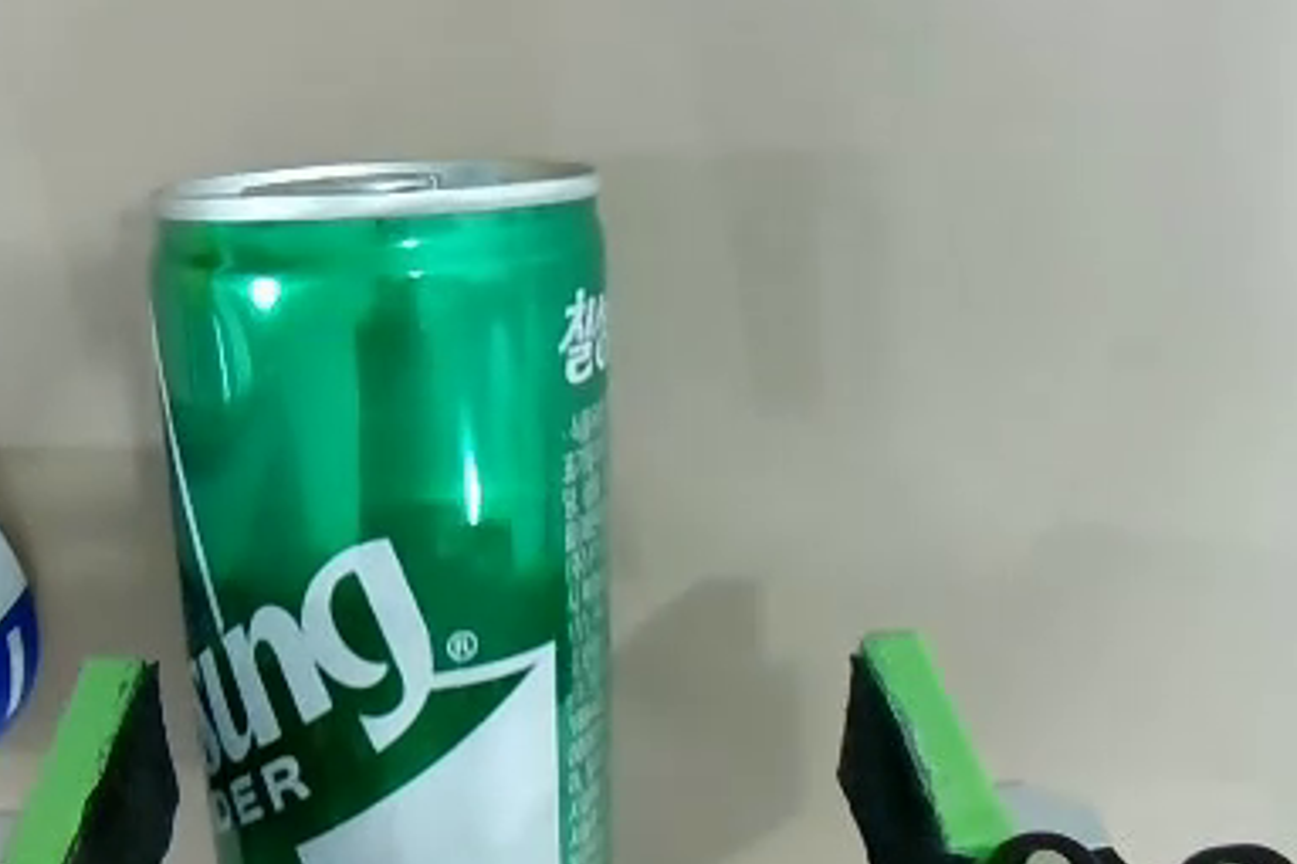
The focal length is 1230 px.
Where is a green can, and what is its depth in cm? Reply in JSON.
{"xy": [380, 330], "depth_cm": 11.5}
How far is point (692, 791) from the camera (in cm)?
17.7
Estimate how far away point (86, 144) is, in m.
0.163
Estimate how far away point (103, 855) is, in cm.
10.8
